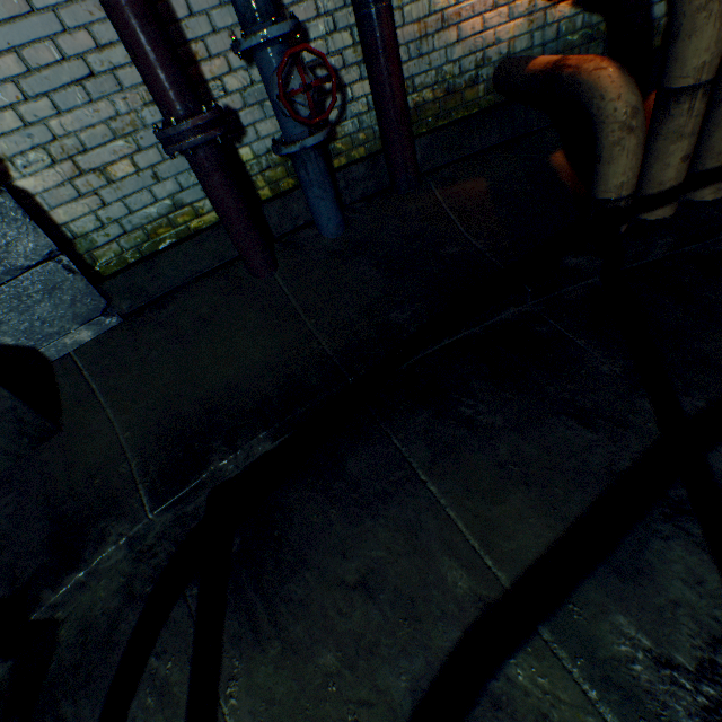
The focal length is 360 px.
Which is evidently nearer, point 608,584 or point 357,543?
point 608,584

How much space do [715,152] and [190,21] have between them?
2.96 m

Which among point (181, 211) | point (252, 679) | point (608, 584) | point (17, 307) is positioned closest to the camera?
point (608, 584)

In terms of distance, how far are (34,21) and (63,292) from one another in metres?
1.30

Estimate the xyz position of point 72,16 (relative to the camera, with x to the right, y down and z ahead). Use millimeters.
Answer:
(-1433, -1714, 1795)

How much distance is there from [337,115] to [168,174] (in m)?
1.20

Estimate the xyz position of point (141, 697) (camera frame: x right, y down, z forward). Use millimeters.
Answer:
(-742, 1139, 1221)

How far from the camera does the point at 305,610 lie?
1.27 m

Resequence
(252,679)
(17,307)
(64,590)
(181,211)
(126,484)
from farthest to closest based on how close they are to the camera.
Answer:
(181,211) > (17,307) > (126,484) > (64,590) > (252,679)

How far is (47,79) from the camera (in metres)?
1.85

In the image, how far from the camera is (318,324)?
7.41 ft

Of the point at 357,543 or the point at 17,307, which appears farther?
the point at 17,307

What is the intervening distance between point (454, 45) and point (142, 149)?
215 cm

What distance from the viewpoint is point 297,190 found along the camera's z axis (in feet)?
8.46

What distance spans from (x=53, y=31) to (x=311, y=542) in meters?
2.73

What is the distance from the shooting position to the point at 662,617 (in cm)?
101

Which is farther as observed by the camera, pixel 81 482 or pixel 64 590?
pixel 81 482

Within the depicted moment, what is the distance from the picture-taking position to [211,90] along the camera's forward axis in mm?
2180

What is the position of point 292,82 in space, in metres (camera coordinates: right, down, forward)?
(-0.36, -1.46, 1.90)

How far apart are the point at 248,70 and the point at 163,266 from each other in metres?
1.33

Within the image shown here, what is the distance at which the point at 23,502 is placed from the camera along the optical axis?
5.96 ft

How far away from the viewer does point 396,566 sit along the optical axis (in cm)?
129

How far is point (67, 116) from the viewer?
195 centimetres
